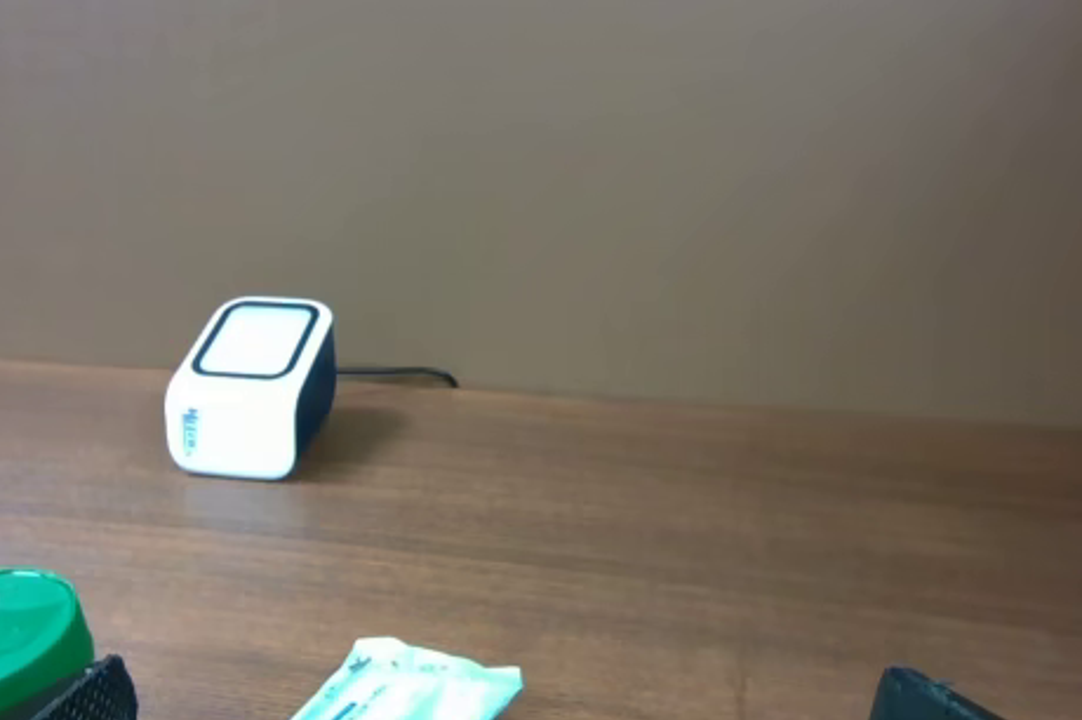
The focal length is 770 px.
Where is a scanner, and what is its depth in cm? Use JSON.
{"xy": [248, 387], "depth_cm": 49.0}
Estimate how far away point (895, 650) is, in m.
0.37
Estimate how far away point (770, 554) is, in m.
0.44
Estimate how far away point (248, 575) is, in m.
0.41
